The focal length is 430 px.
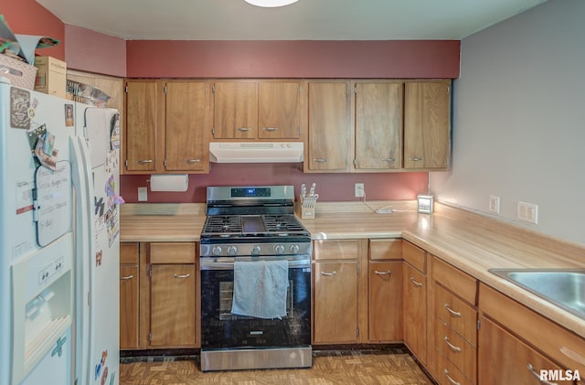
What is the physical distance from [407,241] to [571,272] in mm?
1072

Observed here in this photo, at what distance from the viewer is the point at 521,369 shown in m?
1.67

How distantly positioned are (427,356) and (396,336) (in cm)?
39

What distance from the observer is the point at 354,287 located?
2.96m

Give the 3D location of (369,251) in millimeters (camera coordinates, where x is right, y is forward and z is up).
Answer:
(526, 2947, -399)

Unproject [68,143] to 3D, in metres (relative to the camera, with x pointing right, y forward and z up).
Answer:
(-0.72, 1.40, 0.16)

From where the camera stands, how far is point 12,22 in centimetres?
217

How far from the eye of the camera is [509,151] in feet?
8.78

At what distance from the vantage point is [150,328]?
2.89 meters

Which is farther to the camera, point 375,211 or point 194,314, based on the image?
point 375,211

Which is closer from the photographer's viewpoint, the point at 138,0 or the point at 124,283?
the point at 138,0

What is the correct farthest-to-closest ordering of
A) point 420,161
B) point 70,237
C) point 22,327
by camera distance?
1. point 420,161
2. point 70,237
3. point 22,327

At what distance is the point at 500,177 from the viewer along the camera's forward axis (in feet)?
9.09

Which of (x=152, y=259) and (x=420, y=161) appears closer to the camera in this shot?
(x=152, y=259)

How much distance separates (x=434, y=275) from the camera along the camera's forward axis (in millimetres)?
2482

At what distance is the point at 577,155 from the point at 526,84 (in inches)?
22.6

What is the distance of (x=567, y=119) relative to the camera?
2.21 m

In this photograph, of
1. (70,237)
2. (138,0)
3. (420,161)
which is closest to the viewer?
(70,237)

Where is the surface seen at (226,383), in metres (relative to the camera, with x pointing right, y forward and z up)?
(-0.41, 2.69, -1.19)

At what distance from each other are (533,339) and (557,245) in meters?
0.86

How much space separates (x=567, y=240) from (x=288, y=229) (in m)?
1.60

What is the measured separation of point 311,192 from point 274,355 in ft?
4.01

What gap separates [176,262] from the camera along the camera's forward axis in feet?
9.36
